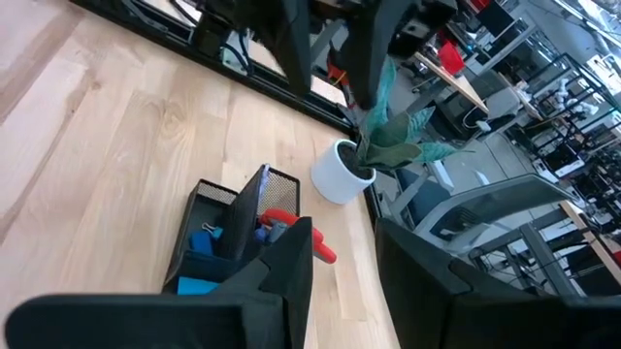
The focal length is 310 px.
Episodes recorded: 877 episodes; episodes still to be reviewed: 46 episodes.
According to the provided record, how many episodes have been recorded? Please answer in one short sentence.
A total of 877 episodes have been recorded.
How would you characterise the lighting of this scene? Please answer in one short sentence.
The scene is brightly lit, with the light wooden surface clearly visible.
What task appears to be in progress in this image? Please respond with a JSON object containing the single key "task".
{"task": "manipulating or organising items in a black mesh desk organiser"}
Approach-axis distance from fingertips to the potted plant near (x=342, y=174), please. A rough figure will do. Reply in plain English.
The forward distance from the fingertips along the gripper's pointing direction to the potted plant near (x=342, y=174) is 387 mm.
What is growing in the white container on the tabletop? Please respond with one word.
Plant
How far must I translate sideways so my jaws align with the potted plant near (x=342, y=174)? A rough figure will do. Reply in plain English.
In the left-right direction, the potted plant near (x=342, y=174) is displaced from the claw by 39 mm to the right.
